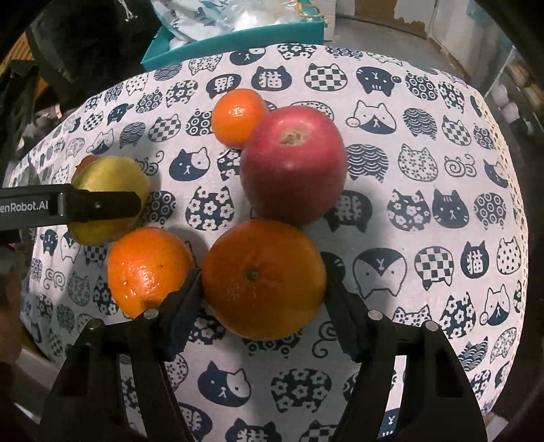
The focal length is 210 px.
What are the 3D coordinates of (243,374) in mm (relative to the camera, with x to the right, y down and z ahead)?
(-13, 108, 117)

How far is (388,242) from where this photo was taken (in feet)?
0.43

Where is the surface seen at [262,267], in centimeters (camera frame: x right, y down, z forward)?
(0.0, 2.1, 9.2)

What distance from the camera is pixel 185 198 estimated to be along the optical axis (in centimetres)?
16.8

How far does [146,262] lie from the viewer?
10.3 centimetres

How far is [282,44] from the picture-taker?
0.17 metres

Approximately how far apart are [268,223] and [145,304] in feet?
0.28

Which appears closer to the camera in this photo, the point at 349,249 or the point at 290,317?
the point at 290,317

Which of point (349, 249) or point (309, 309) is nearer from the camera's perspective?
point (309, 309)

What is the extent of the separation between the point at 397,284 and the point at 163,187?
20.7 cm

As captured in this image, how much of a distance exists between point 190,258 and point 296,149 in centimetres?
8.8

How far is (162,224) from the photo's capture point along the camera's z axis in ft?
0.54

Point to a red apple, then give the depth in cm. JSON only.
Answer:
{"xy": [293, 163], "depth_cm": 10.3}

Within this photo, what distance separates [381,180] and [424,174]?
45 mm

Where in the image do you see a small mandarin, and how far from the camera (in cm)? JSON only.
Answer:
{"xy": [237, 117], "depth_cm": 13.4}

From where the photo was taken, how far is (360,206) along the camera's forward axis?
5.67 inches

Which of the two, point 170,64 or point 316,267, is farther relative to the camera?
point 170,64

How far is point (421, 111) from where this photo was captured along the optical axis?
0.471ft

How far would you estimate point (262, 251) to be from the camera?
0.10 m
